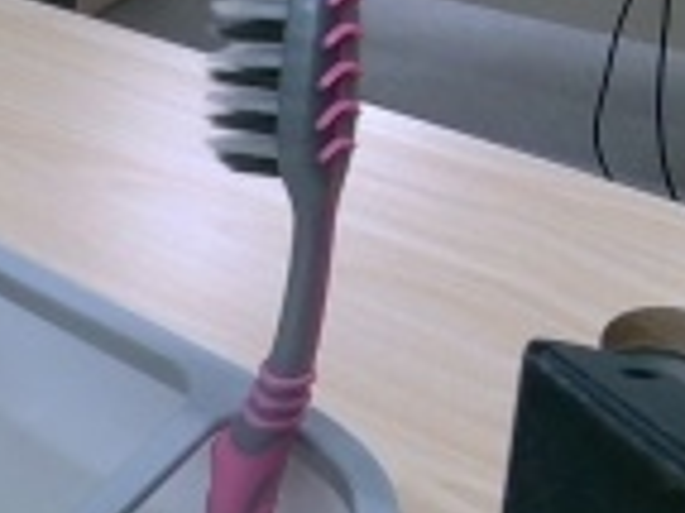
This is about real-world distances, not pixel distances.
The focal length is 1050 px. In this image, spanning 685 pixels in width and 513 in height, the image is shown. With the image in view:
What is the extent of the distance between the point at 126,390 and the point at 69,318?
0.016 m

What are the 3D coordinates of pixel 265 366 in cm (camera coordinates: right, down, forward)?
(-1.1, 1.5, 14.8)

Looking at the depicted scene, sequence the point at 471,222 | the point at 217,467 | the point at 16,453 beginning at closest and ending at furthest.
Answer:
1. the point at 217,467
2. the point at 16,453
3. the point at 471,222

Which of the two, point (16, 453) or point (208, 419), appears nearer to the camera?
point (208, 419)

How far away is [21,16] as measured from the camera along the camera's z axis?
527mm

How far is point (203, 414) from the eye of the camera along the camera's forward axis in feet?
0.519

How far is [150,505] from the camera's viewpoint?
190mm

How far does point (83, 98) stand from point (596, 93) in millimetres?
1379

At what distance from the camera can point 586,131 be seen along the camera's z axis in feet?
5.540

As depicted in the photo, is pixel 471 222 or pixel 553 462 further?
pixel 471 222

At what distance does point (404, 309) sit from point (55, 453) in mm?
176

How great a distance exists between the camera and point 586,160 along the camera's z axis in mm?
1642

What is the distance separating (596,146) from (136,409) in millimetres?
1536

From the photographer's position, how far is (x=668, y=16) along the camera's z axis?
146.3 cm

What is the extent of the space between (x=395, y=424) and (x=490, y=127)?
1400 mm

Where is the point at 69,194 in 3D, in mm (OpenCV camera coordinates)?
(-107, -25, 403)

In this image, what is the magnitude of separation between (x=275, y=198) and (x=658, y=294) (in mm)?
136

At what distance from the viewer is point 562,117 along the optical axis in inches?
67.59

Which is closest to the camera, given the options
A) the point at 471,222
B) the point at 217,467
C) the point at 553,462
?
the point at 553,462

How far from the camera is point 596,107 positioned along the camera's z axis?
5.613 feet

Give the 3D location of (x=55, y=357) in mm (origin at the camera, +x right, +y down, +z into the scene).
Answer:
(-53, 19, 189)

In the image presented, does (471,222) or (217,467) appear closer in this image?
(217,467)

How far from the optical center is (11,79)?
0.475m
